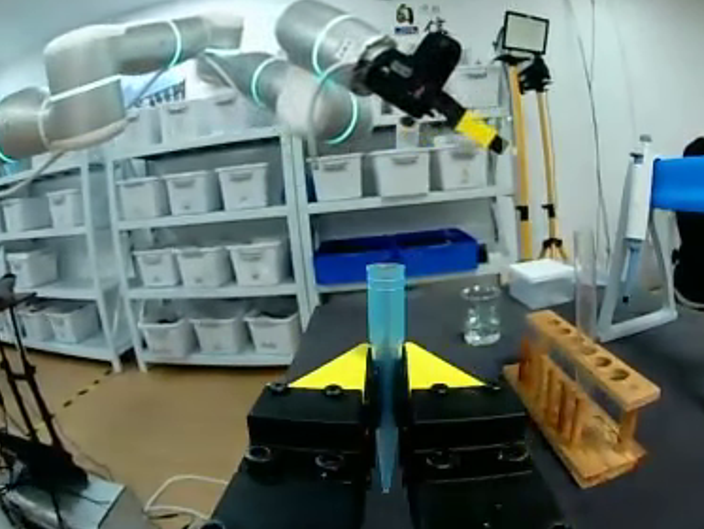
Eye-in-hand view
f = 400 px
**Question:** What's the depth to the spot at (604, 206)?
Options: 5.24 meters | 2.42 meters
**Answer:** 2.42 meters

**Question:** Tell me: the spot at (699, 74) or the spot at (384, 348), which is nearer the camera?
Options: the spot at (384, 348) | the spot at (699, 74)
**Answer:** the spot at (384, 348)

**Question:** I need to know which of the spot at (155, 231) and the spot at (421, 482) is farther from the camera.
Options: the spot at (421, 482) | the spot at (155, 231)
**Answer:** the spot at (155, 231)

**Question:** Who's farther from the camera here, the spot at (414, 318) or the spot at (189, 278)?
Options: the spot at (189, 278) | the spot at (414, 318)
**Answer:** the spot at (189, 278)

